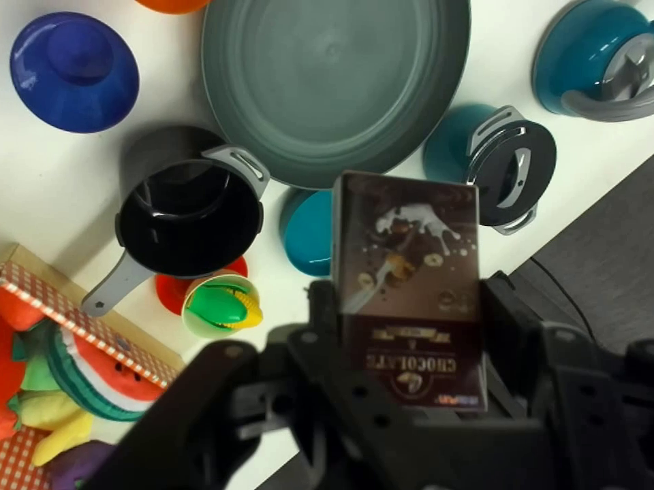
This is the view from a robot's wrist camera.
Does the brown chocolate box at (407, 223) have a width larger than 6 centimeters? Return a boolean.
False

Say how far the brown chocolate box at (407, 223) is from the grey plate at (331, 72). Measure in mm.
356 millimeters

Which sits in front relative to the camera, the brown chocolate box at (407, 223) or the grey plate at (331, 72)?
The brown chocolate box

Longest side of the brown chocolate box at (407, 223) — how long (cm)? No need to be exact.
7 centimeters

